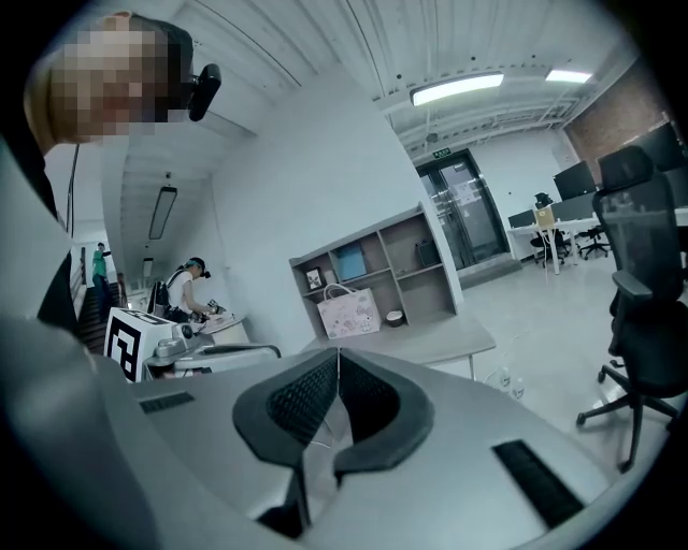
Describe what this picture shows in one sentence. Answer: A fisheye view from a gripper shows an office with a desk and shelf unit holding a light-coloured patterned bag, a black office chair on the right, and people on the left, one of whose faces is pixelated.
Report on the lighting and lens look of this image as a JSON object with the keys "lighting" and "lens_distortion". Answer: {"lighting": "bright indoor ceiling lights", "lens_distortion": "strong fisheye with dark corners"}
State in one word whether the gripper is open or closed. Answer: Closed
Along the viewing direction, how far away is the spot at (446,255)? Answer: It's 79 centimeters away.
